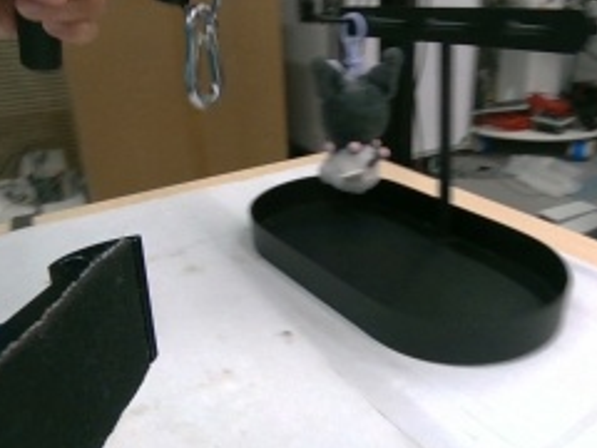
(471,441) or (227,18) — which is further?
(227,18)

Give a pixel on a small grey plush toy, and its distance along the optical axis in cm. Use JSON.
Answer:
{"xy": [359, 123], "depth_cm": 47.9}

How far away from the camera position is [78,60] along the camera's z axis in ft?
5.920

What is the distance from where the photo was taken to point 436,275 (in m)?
0.417

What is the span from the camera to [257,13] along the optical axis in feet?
6.695

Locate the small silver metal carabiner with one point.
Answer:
[202, 41]

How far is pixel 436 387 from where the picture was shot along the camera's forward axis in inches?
11.94

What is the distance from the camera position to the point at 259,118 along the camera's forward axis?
86.48 inches

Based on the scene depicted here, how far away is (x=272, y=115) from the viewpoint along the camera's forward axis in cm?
222.7

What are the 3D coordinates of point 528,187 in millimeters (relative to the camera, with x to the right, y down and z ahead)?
(1047, -164, 2369)

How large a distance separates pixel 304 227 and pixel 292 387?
0.220 m

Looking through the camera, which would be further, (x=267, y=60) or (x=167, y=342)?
(x=267, y=60)

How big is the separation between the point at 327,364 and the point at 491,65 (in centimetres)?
310.1

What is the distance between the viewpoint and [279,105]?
223.3 centimetres

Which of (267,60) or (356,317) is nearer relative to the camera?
(356,317)

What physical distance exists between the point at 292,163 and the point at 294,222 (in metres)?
0.261

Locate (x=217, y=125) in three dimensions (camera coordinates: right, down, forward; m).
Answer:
(-0.298, -0.371, 2.090)

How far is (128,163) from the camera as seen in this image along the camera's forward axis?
1.980 m

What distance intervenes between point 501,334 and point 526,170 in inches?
99.77
